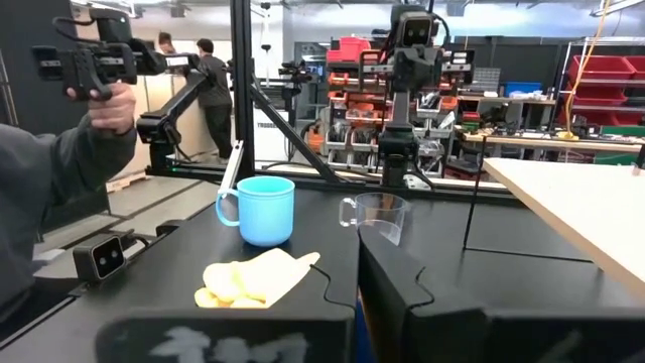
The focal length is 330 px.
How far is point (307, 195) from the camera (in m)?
0.76
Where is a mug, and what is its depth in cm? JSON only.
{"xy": [274, 215], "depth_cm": 49.0}
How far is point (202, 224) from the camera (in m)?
0.59
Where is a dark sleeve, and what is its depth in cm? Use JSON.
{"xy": [93, 152], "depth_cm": 51.2}
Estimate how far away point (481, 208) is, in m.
0.71
